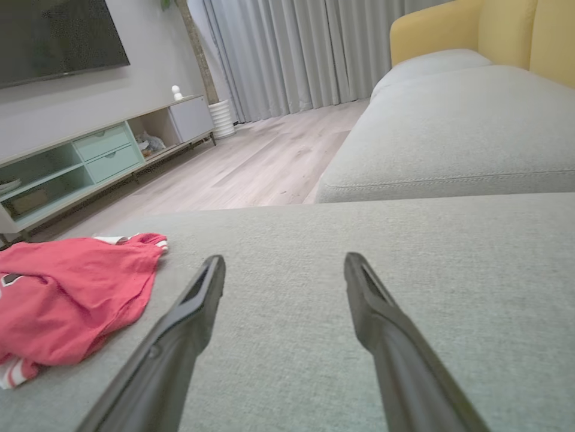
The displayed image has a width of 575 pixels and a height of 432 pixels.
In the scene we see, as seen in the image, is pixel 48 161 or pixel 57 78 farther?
pixel 57 78

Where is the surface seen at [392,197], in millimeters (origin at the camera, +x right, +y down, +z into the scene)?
(176, -31, 505)

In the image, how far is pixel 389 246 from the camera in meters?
0.261

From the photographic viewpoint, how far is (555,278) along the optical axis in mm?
185

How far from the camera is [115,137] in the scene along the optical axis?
2.104 meters

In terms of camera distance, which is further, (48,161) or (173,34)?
(173,34)

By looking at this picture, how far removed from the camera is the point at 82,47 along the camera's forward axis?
2.164m

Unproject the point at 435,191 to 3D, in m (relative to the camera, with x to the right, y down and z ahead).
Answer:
(0.236, -0.038, 0.479)

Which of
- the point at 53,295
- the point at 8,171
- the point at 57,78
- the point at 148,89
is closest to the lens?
the point at 53,295

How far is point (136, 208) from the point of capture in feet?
6.164

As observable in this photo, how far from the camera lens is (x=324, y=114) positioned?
315.6cm

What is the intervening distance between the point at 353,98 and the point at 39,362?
3733 millimetres

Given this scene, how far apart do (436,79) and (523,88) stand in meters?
0.439

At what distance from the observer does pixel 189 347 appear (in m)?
0.073

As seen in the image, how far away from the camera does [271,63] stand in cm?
363.7

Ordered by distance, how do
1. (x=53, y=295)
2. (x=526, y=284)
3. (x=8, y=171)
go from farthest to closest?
(x=8, y=171) > (x=53, y=295) > (x=526, y=284)

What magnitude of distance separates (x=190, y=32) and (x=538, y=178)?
137.79 inches

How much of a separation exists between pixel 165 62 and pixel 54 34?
3.575ft

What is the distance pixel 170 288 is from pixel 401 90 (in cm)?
108.0

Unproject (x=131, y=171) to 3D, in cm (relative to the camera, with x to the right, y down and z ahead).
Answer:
(-115.8, -33.0, 219.7)

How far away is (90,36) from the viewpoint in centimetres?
222.0

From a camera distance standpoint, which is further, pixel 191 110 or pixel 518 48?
pixel 191 110

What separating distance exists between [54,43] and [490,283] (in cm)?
275.2
